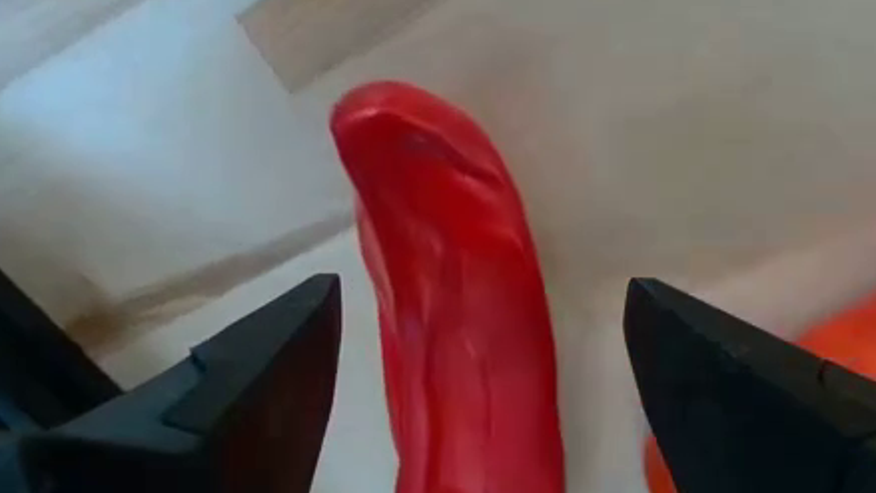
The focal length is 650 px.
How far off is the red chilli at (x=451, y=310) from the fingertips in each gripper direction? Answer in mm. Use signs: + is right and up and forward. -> [-8, -1, 1]
